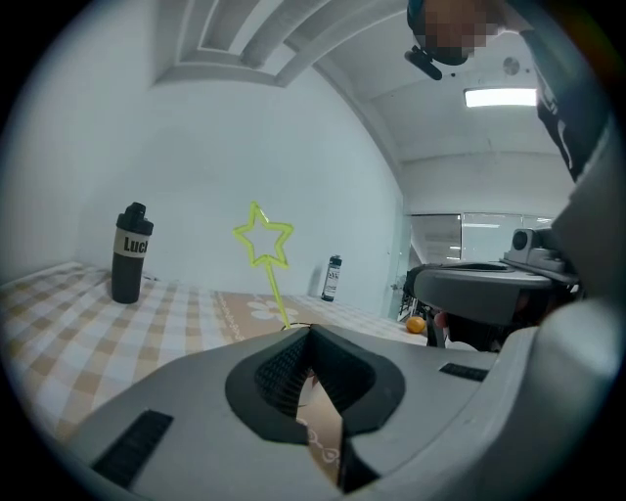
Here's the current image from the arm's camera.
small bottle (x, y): [333, 279]
